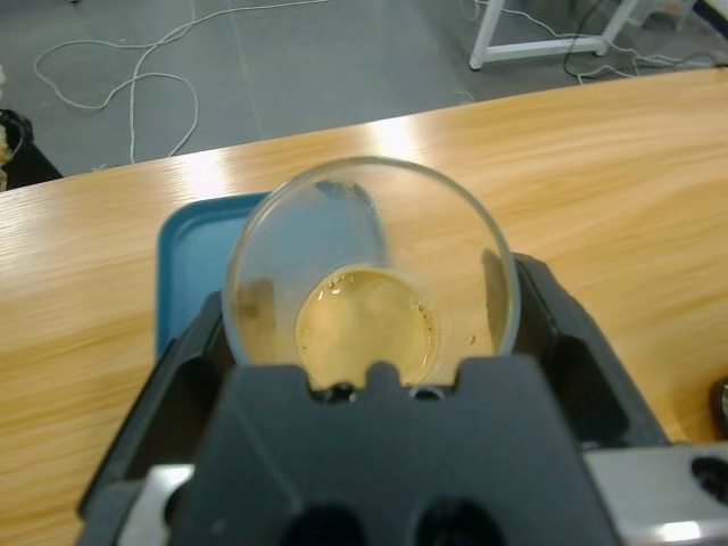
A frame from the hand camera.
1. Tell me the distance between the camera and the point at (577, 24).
177.0 cm.
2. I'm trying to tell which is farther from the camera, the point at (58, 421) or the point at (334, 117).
The point at (334, 117).
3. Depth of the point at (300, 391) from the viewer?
5.4 cm.
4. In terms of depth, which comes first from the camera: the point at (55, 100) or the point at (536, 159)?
The point at (536, 159).
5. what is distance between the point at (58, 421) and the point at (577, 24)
254.4 cm.
